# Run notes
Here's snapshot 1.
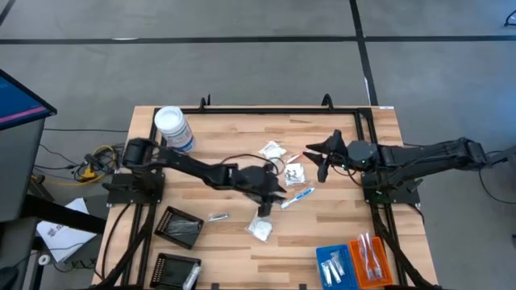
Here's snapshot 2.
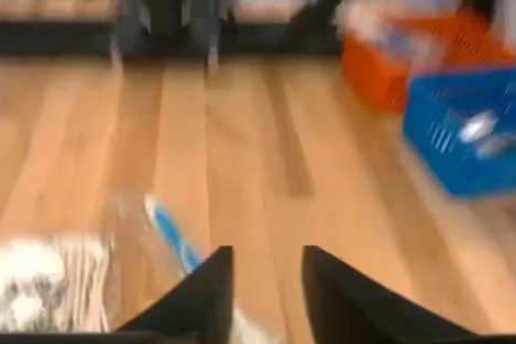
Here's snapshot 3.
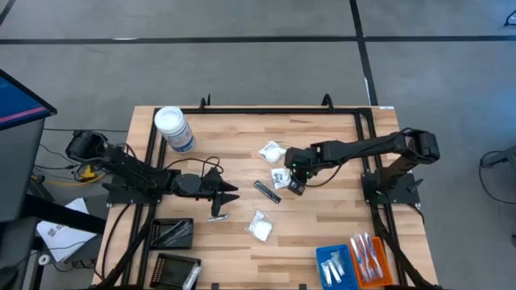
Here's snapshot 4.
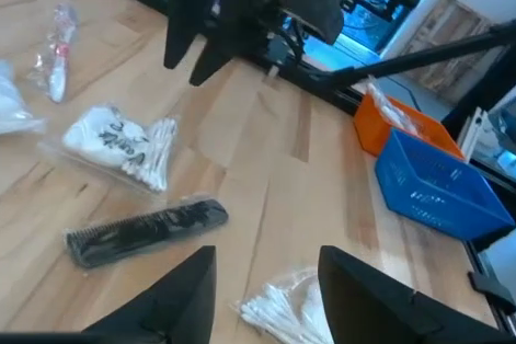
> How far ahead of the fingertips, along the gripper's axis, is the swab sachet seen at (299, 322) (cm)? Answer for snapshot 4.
10.5 cm
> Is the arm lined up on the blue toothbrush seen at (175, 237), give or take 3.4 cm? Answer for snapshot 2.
no
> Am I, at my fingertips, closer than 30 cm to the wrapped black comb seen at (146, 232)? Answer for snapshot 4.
yes
